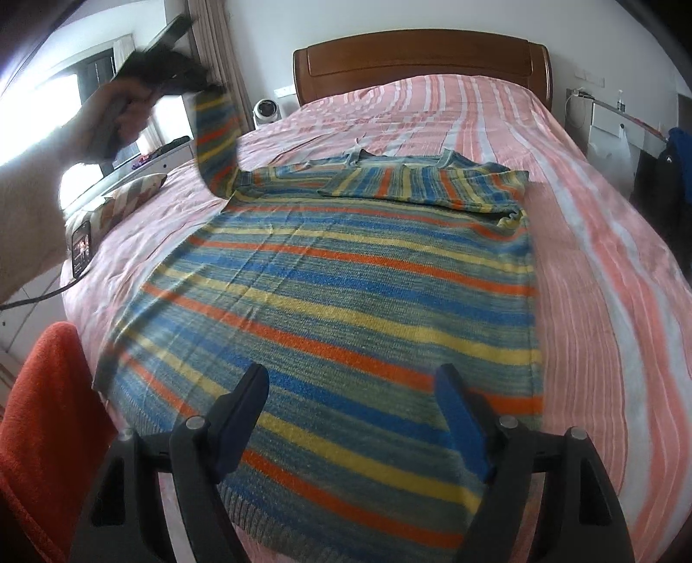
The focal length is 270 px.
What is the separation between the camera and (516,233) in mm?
204

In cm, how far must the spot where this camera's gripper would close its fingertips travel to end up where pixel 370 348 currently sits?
2.1

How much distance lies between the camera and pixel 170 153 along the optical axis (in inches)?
61.13

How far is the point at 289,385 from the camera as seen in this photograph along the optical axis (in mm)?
138

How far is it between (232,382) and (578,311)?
239 millimetres

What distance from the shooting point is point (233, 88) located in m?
1.622

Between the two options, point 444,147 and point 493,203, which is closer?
point 493,203

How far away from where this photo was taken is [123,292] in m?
0.243

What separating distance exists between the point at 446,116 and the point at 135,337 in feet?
3.611

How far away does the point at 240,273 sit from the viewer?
0.701ft

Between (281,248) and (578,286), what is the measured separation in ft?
0.848

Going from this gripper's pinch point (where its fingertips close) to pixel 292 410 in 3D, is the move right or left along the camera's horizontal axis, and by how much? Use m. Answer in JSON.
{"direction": "left", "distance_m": 0.031}

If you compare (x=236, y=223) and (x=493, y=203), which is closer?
(x=493, y=203)

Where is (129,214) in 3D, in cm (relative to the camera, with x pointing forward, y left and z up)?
(51.8, 60.7, 22.8)

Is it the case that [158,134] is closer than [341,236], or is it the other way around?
[341,236]

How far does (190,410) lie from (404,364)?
0.438 feet

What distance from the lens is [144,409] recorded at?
5.56 inches

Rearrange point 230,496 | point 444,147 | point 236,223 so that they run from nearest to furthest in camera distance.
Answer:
point 230,496, point 236,223, point 444,147

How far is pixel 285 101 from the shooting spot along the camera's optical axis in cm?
174.9

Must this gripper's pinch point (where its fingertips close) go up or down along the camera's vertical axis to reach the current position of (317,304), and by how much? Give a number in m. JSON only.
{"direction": "up", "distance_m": 0.032}

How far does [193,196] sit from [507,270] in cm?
53.3

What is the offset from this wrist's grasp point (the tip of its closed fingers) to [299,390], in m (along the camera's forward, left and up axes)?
(0.006, 0.028, -0.013)

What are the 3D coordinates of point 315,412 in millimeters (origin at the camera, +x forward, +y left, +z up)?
(126, 17, -59)

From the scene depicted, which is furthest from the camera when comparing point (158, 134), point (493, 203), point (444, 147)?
point (158, 134)

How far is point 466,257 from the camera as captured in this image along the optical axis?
0.187 metres

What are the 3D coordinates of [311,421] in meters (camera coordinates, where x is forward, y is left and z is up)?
(0.123, 0.019, -0.063)

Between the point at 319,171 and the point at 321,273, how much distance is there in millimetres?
267
